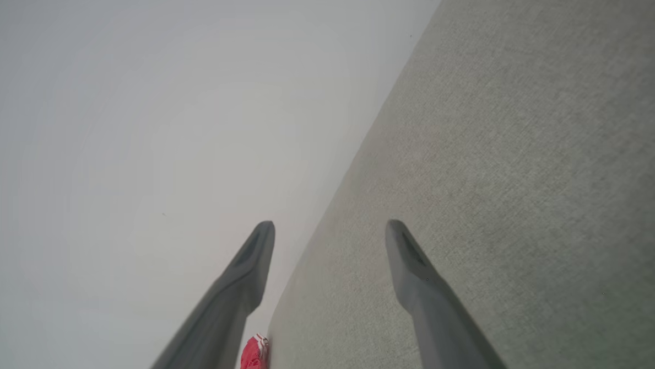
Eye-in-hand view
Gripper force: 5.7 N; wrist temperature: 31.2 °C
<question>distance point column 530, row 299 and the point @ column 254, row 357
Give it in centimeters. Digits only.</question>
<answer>58.0</answer>
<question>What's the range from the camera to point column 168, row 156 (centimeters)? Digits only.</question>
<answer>61.0</answer>
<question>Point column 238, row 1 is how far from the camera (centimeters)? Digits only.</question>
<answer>46.1</answer>
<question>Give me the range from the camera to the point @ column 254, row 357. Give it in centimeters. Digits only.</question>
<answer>56.0</answer>
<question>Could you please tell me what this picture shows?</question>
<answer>It shows two dark gripper fingers in front of a grey textured surface and a plain pale surface, with a small red and white item partly visible at the bottom edge.</answer>
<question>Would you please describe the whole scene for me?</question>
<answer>A plain pale area fills the upper left and a grey, fabric-like textured surface fills the right, meeting along a slanted diagonal edge. Two dark gripper fingers reach up from the bottom of the view. Near the bottom edge, behind the left finger, part of a red item with some white is visible.</answer>
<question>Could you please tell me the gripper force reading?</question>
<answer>The gripper force reading is 5.7 N.</answer>
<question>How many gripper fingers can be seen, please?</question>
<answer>Two gripper fingers.</answer>
